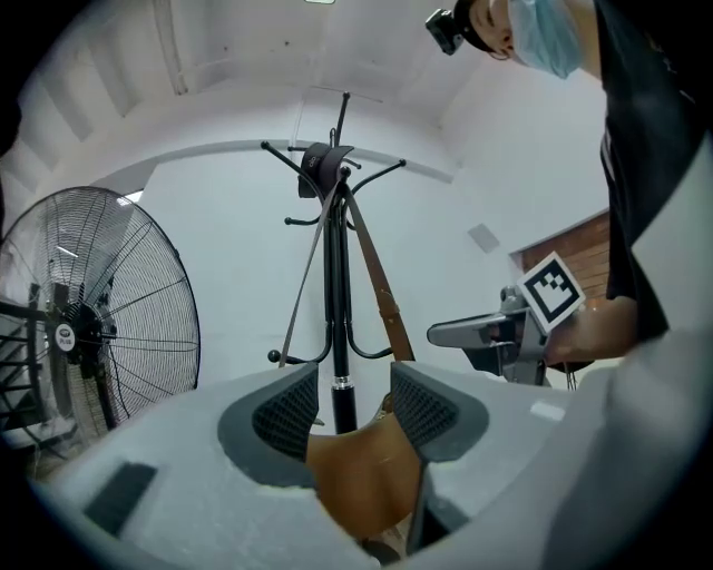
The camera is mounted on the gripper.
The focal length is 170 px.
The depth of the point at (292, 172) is 82.5 cm.
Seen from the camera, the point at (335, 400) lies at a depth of 30.3 cm.
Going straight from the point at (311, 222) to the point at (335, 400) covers 42.4 cm.
